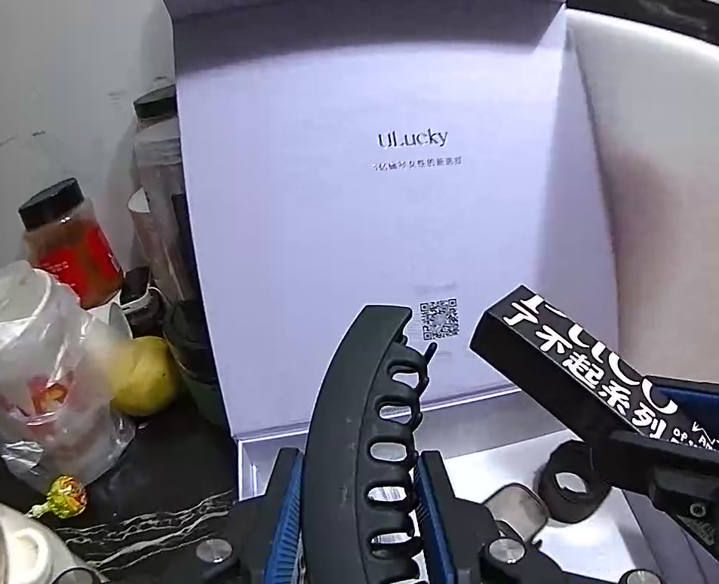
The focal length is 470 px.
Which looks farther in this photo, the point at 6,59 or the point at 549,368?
the point at 6,59

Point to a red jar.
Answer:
(69, 241)

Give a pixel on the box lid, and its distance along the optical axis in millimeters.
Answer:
[395,165], 216 millimeters

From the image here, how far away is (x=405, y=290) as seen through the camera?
22.2 cm

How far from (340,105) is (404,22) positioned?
0.060m

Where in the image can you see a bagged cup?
(33, 376)

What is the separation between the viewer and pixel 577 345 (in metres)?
0.133

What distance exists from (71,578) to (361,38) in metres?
0.240

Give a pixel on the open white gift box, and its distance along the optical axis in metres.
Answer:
(643, 557), 0.195 metres

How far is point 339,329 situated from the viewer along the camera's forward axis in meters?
0.220

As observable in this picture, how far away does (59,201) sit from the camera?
30.9 centimetres

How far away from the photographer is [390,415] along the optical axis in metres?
0.120

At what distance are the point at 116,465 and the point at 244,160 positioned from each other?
222 millimetres

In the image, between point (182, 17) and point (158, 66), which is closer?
point (182, 17)

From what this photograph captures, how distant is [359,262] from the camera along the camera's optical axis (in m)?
0.218

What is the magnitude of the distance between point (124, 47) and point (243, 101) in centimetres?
19.8

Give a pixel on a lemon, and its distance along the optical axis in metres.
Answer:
(141, 372), 0.279 metres

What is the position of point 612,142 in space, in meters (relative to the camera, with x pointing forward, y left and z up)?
(0.220, -0.138, 0.086)

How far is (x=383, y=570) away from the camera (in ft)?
0.296

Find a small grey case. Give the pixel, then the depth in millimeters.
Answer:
[516, 503], 194 millimeters

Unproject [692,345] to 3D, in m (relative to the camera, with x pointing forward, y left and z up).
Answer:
(0.203, -0.182, -0.024)

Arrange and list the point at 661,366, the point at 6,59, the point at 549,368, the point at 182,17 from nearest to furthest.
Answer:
the point at 549,368, the point at 182,17, the point at 661,366, the point at 6,59

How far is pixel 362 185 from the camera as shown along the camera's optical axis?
21.5 centimetres
